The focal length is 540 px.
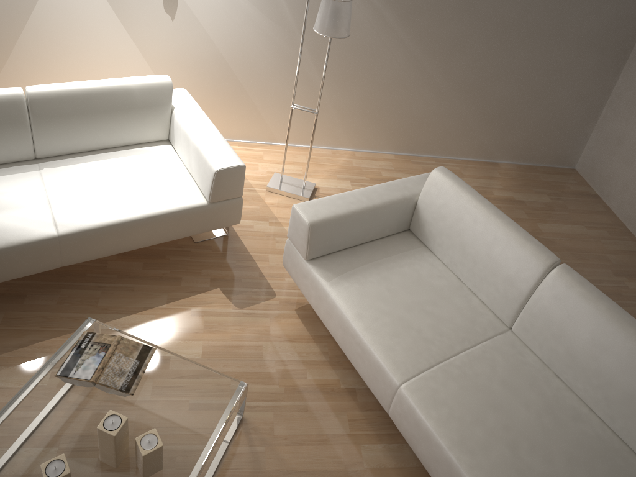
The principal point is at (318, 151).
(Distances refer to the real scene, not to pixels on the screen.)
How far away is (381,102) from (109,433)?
2.80 meters

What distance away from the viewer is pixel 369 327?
7.23 ft

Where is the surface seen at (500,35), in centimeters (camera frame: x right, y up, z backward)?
(125, 80, -374)

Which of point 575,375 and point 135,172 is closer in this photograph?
point 575,375

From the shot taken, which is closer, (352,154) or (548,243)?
(548,243)

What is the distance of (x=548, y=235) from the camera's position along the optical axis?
11.8 feet

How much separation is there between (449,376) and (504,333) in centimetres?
38

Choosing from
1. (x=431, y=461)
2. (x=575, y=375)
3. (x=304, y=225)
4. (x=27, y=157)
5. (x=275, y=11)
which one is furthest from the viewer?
(x=275, y=11)

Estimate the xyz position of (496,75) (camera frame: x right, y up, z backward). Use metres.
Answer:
(1.28, 0.55, -3.91)

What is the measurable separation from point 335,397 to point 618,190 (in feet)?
9.03

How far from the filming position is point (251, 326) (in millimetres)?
2591

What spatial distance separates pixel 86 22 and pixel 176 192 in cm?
142

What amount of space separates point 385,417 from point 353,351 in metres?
0.34

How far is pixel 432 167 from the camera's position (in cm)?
410

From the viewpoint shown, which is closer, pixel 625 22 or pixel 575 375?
pixel 575 375

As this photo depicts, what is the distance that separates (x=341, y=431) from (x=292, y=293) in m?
0.76

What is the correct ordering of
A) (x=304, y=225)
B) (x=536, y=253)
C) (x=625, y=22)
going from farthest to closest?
(x=625, y=22) > (x=304, y=225) > (x=536, y=253)

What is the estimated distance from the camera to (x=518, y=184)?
161 inches

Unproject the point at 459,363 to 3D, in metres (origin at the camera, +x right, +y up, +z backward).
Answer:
(0.55, -0.82, -2.10)

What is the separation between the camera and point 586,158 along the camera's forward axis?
4.32 metres

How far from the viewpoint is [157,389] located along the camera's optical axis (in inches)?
77.8

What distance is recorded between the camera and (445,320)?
7.48 feet

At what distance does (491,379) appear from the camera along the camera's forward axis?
2.07 meters
